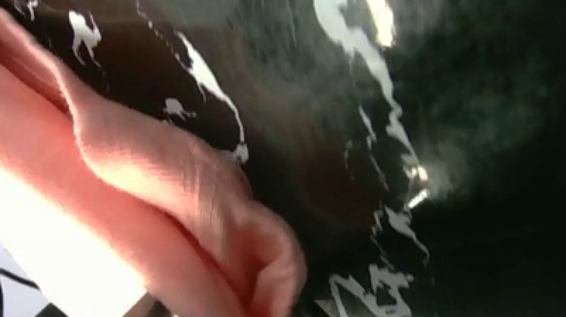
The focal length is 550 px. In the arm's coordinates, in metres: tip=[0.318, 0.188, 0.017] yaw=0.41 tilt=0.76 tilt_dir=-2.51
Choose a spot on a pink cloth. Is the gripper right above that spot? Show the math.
Pink cloth: pixel (55, 165)
Spot straight below the gripper: (255, 264)
Error right in the image ~ -0.048 m
Error up in the image ~ 0.026 m
Image right, in the arm's axes = (cos(yaw), sin(yaw)) = (cos(0.41), sin(0.41)) = (0.917, 0.399)
Image up, in the arm's axes = (-sin(yaw), cos(yaw)) = (-0.399, 0.917)
Move = error right * image right + error up * image up = -0.048 * (0.917, 0.399) + 0.026 * (-0.399, 0.917) = (-0.054, 0.005) m
New position = tip + move = (0.318, 0.188) + (-0.054, 0.005) = (0.264, 0.193) m
Length of the move = sqrt((-0.054)**2 + 0.005**2) = 0.054 m
Lined up (within 0.02 m)? 0.054 >= 0.02, so no
